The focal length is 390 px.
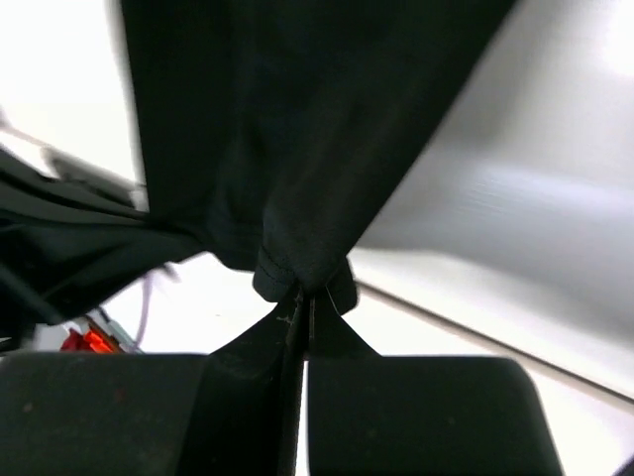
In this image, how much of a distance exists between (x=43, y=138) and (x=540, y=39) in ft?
1.79

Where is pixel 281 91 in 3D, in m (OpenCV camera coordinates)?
(-0.021, -0.068, 0.183)

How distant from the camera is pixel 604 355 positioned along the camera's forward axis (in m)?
0.17

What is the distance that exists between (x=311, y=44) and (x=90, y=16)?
203 mm

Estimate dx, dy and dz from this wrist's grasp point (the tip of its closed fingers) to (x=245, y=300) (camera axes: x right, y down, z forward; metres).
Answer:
(-0.070, 0.043, 0.217)

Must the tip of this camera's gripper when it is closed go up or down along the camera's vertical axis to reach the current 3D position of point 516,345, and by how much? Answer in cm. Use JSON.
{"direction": "down", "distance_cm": 3.9}

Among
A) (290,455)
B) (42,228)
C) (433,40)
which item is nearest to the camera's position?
(290,455)

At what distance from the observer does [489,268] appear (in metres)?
0.19

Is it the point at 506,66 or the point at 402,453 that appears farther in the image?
the point at 506,66

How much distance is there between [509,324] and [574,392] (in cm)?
4.5

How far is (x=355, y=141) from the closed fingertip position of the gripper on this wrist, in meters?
0.07

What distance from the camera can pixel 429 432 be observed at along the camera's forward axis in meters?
0.03

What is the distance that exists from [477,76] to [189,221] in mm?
165

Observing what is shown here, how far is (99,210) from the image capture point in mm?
198

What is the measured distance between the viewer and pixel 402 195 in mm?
193

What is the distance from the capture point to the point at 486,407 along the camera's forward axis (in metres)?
0.03

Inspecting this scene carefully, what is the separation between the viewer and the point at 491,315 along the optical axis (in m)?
0.20

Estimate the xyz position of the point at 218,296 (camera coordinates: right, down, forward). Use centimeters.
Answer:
(-11.1, 6.3, 40.0)

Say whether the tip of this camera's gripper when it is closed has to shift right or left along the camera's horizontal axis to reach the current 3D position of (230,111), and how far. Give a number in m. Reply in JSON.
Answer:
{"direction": "left", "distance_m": 0.044}

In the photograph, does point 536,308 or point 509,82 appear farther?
point 536,308

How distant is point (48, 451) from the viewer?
0.096 ft

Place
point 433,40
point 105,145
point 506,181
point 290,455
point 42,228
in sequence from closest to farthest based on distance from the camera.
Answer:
point 290,455, point 433,40, point 506,181, point 42,228, point 105,145

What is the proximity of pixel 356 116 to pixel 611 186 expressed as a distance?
0.10 m

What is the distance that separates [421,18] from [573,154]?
72 millimetres

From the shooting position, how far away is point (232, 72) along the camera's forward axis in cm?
18.8

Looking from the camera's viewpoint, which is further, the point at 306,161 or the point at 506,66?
the point at 306,161

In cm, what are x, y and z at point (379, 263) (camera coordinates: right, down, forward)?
(3.2, 1.7, 23.1)
